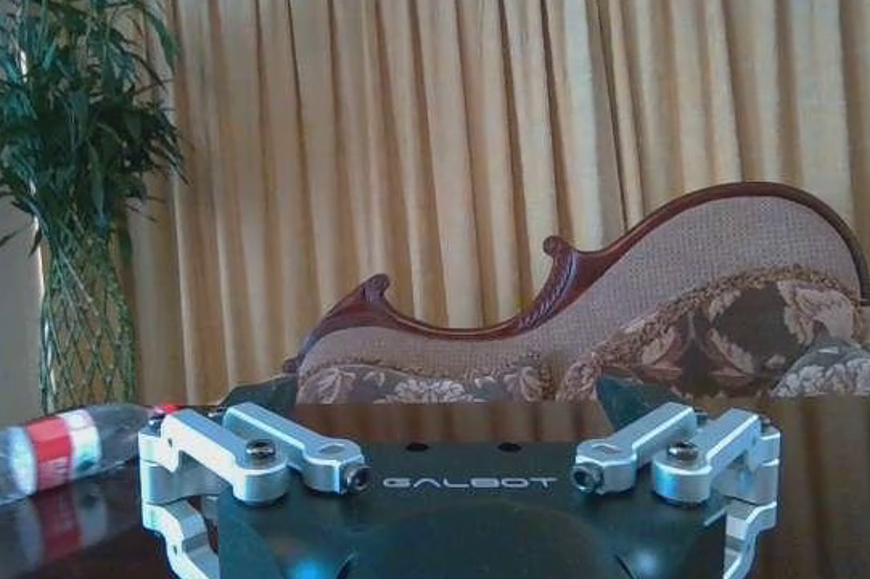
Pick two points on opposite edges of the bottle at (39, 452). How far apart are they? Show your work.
True size ≈ 5.9 cm
Edge pixels: (31, 422), (49, 486)
Apparent size = sqrt((49 - 31)^2 + (486 - 422)^2) = 66 px
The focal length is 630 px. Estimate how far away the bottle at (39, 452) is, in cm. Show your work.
Distance = focal length * true size / apparent size = 630 * 5.9 / 66 = 56.3 cm
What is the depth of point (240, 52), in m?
2.685
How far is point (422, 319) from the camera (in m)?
2.506
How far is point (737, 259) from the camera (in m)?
1.678
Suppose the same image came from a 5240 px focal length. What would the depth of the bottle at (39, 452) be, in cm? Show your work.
Distance = focal length * true size / apparent size = 5240 * 5.9 / 66 = 468.4 cm
